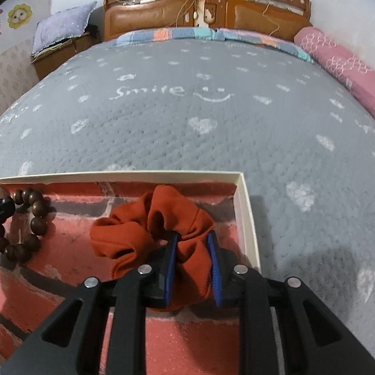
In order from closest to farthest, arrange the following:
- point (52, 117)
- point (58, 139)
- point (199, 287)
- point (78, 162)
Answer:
point (199, 287) < point (78, 162) < point (58, 139) < point (52, 117)

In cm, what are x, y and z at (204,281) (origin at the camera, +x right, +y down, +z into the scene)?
(0.9, 5.1, 8.6)

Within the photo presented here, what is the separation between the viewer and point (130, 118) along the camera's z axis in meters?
0.245

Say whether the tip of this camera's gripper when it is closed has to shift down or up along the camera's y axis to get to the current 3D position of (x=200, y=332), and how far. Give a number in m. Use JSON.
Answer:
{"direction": "down", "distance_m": 0.066}

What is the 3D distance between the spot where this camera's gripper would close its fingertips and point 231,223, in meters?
0.038

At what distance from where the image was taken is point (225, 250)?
0.309ft

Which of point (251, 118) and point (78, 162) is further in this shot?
point (251, 118)

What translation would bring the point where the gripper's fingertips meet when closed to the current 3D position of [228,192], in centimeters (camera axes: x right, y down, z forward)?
(3.2, -3.4, 2.4)

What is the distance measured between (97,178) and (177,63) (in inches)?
18.00

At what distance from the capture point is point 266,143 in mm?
212

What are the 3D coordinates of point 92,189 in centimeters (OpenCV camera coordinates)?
(-9.1, 0.1, 15.3)

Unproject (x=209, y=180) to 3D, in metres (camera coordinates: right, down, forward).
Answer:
(0.018, -0.006, 0.142)

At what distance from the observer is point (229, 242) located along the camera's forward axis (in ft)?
0.446

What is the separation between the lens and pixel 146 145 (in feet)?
0.677

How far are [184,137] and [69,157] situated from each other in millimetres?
158

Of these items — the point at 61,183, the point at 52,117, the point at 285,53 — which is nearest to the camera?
the point at 61,183

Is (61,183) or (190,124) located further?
(190,124)

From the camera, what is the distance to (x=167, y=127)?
0.227 meters

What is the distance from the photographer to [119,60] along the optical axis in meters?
0.517

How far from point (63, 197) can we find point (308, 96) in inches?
20.60

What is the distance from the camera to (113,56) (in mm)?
594

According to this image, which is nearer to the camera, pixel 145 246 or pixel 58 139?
pixel 145 246

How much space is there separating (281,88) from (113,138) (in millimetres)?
394

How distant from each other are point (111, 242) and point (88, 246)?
58mm

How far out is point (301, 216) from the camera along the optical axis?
15.0 centimetres

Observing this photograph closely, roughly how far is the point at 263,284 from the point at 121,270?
7.8cm

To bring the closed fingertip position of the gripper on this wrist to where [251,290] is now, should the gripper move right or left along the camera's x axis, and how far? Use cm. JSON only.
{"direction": "right", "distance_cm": 2.2}
